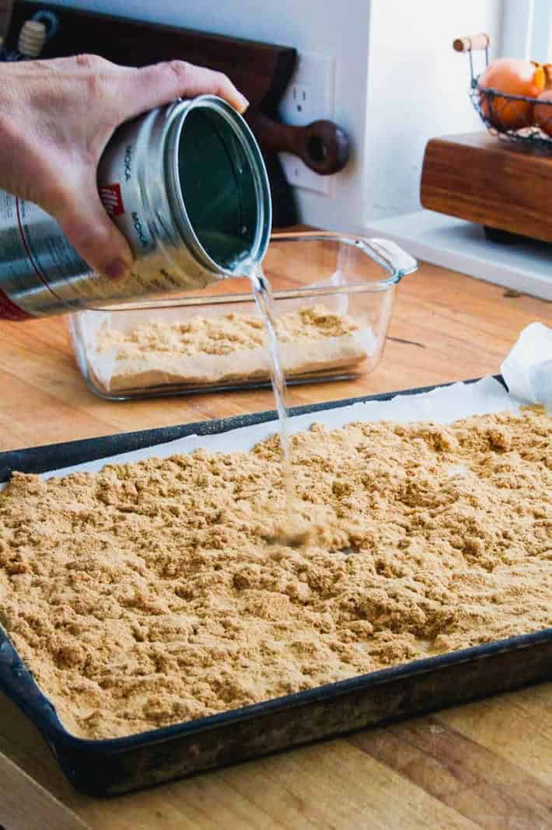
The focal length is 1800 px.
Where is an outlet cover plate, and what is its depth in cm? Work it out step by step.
Location: (308, 110)
Opposite edges: (303, 186), (313, 52)
Size in the image = √((313 − 303)² + (186 − 52)²) = 134 px
Physical size ≈ 11.8 cm
Depth = focal length × physical size / size in the image = 1800 × 11.8 / 134 = 158.5 cm
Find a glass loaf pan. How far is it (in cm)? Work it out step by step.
Location: (231, 324)
Opposite edges: (78, 366), (415, 269)
Size in the image = √((415 − 78)² + (366 − 269)²) = 351 px
Physical size ≈ 24.0 cm
Depth = focal length × physical size / size in the image = 1800 × 24.0 / 351 = 123.1 cm
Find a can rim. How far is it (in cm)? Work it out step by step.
Location: (256, 178)
Opposite edges: (200, 96), (235, 276)
Size in the image = √((235 − 200)² + (276 − 96)²) = 183 px
Physical size ≈ 9.0 cm
Depth = focal length × physical size / size in the image = 1800 × 9.0 / 183 = 88.5 cm
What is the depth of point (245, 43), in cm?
159.8
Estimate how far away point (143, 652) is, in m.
0.920
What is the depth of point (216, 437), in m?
1.136
